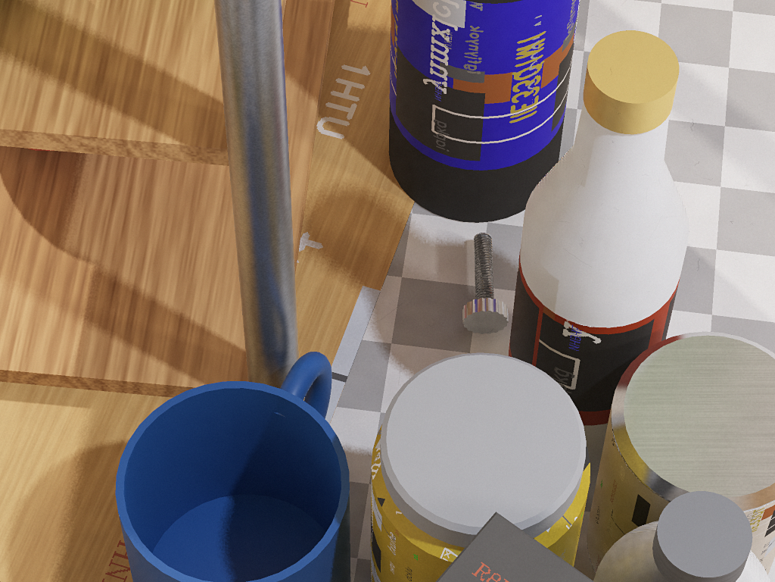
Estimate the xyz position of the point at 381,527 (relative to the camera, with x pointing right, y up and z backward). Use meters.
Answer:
(-0.002, -0.083, -0.773)

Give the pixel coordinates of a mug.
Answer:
(238, 484)

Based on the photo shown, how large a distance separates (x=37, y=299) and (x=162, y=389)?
0.223ft

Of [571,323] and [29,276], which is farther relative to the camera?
[29,276]

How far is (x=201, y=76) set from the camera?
2.534 ft

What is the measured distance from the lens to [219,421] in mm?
831

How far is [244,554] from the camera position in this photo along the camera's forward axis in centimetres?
87.1

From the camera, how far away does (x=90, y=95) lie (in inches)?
30.22

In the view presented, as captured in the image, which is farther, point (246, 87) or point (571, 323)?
point (571, 323)

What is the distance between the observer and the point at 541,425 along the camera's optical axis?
2.472ft

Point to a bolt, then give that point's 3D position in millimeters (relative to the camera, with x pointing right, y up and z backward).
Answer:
(484, 305), at (41, -6, -917)

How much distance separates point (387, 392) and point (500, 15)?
172 millimetres

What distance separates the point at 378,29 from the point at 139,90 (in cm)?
26.6

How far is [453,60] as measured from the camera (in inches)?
34.10

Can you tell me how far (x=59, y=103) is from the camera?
30.14 inches

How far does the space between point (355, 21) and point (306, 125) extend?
7.1cm

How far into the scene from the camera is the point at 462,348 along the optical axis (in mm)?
927

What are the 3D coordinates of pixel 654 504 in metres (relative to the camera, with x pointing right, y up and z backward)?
(0.095, -0.076, -0.782)
